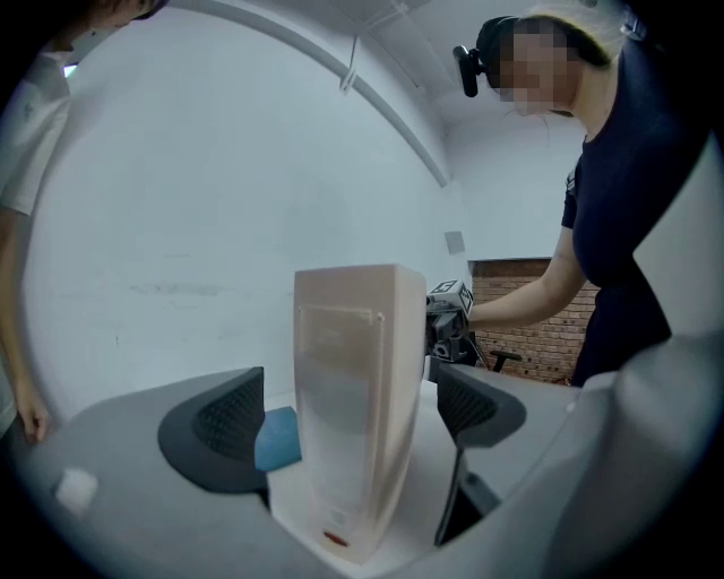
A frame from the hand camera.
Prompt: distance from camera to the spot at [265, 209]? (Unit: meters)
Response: roughly 0.394 meters

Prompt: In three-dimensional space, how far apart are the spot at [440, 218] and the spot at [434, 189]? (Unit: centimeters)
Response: roughly 26.4 centimeters

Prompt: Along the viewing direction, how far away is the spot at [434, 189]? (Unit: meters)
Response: roughly 1.292 meters

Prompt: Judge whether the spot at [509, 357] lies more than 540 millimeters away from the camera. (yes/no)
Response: yes

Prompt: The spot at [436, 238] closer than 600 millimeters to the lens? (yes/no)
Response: no

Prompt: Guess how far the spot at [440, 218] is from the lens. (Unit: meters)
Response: roughly 1.347 meters

